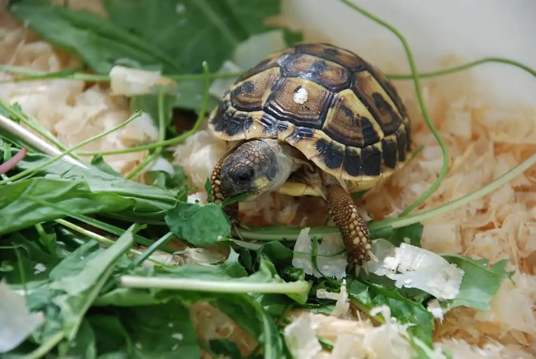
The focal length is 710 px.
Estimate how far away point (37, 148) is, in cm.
19.3
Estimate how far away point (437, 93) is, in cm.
23.0
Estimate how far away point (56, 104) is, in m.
0.219
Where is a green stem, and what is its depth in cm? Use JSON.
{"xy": [211, 285], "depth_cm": 15.8}
